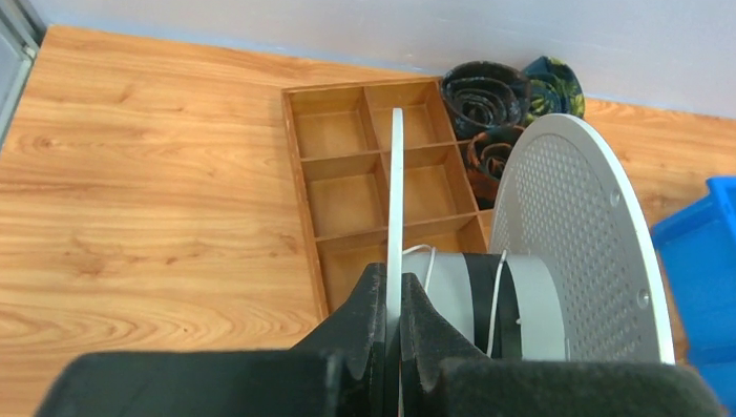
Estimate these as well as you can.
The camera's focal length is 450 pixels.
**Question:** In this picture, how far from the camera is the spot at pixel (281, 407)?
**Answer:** 32 millimetres.

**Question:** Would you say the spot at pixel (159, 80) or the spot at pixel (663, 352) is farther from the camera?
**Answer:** The spot at pixel (159, 80).

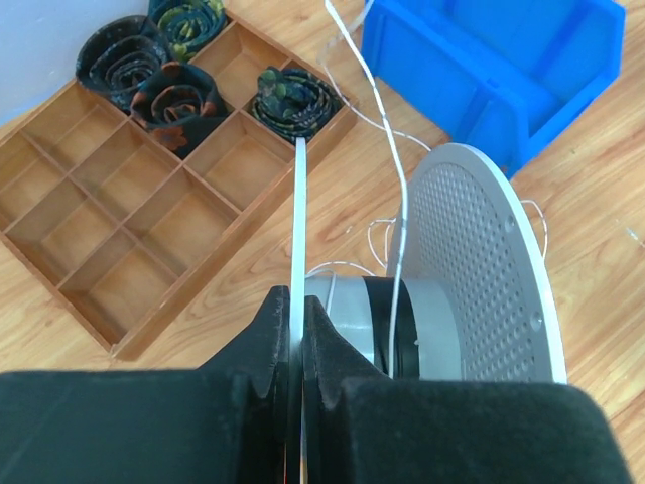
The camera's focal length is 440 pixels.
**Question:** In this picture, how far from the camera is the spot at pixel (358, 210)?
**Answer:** 466 millimetres.

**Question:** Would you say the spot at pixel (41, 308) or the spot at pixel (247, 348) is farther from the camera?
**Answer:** The spot at pixel (41, 308).

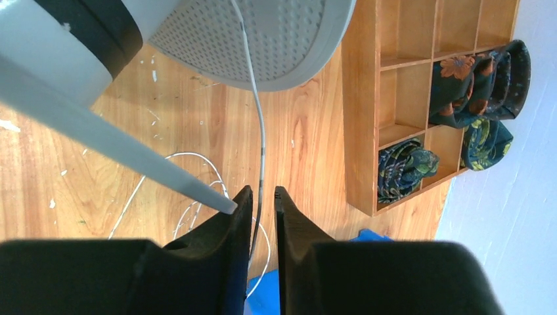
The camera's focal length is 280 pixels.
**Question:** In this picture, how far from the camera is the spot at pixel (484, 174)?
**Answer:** 462 millimetres.

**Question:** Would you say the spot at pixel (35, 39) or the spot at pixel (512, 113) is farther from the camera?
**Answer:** The spot at pixel (512, 113).

